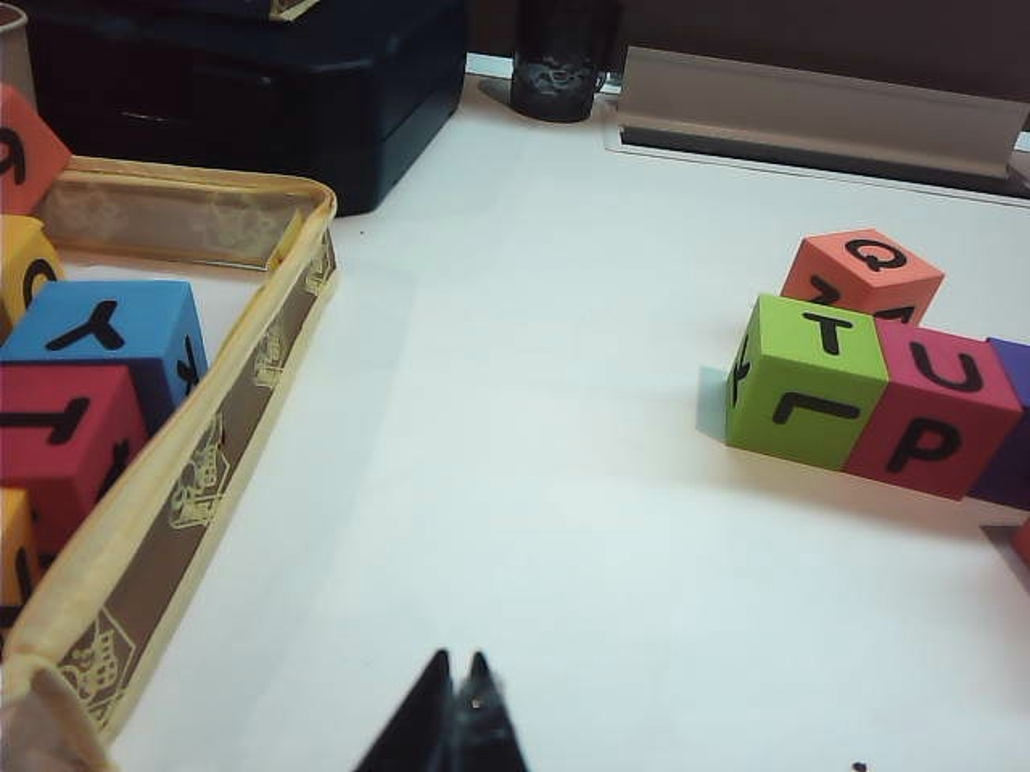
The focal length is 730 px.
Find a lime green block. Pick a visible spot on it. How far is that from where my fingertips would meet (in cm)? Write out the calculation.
Where the fingertips would meet: at (457, 680), depth ≈ 9.5 cm
Lime green block: at (807, 381), depth ≈ 29.3 cm
Forward = object depth - fingertip depth = 29.3 - 9.5 = 19.8 cm
Right of the fingertips ≈ 12.0 cm
Down from the fingertips ≈ -4.0 cm
Total distance = √(forward² + right² + down²) = √(19.8² + 12.0² + (-4.0)²) = 23.5 cm
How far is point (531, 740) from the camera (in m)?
0.21
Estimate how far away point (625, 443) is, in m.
0.31
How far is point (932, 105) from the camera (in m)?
0.65
